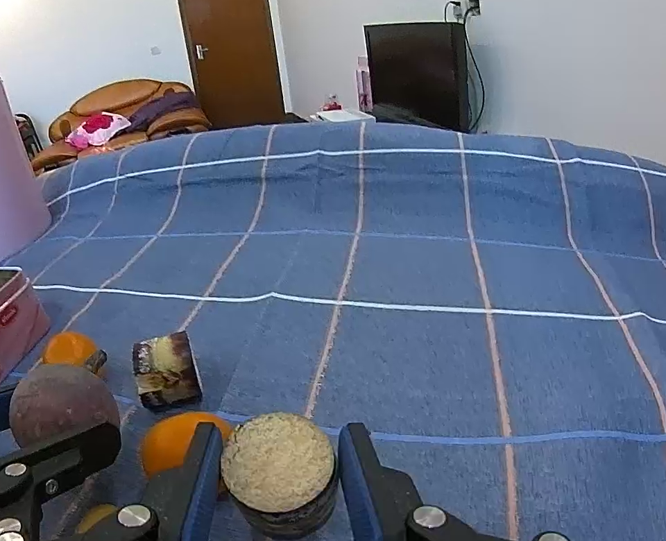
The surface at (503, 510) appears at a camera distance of 5 inches.
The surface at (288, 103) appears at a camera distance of 170 inches.
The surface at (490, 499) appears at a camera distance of 5 inches.
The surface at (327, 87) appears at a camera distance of 124 inches.
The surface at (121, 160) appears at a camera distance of 17 inches.
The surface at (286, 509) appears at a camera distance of 4 inches.
